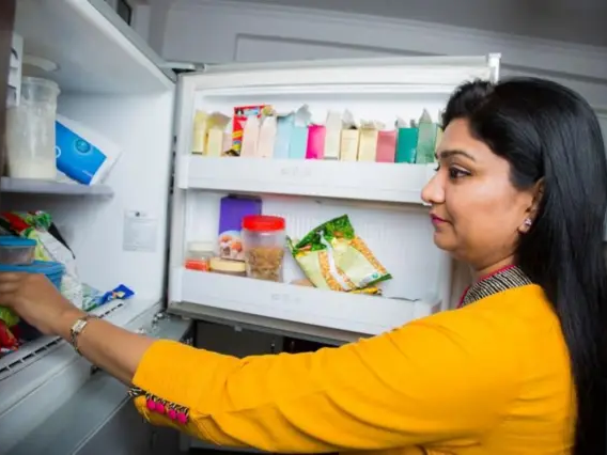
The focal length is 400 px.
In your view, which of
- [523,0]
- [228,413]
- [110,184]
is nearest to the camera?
[228,413]

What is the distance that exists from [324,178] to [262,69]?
13.6 inches

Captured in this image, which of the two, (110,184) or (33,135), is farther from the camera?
(110,184)

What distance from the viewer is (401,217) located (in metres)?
1.09

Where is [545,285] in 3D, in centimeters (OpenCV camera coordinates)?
(37, 9, 61)

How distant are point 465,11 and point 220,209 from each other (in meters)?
1.41

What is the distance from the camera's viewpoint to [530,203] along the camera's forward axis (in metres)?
0.63

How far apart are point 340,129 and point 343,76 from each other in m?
0.13

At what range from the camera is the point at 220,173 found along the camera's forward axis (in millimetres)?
1091

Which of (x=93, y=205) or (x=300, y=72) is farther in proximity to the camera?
(x=93, y=205)

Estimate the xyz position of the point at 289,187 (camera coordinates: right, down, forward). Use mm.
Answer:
(-37, -103, 1035)

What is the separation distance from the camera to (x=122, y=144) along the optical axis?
1214 mm

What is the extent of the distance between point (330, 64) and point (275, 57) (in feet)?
3.42

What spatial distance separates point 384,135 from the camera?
1009 millimetres

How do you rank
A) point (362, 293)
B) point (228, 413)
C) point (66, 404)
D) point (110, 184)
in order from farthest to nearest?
point (110, 184)
point (362, 293)
point (66, 404)
point (228, 413)

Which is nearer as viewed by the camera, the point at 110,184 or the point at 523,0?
the point at 110,184

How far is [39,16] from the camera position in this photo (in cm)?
69

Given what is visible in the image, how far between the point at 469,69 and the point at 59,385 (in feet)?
3.44

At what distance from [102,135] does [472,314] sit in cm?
113

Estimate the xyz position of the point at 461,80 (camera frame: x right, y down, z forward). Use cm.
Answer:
(36, -33, 91)

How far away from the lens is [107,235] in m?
1.24

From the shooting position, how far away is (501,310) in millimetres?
558

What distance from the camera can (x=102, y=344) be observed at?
0.64 meters
